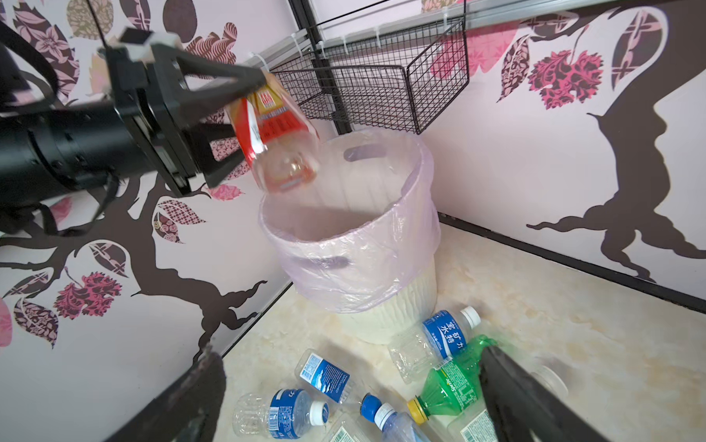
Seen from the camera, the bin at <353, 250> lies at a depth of 0.306 meters.
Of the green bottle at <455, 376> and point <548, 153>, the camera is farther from point <548, 153>.
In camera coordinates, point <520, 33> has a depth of 0.368 meters.
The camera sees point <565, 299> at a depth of 0.462 meters.
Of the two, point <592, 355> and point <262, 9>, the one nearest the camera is point <592, 355>.
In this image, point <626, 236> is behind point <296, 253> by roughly 0.117 meters.
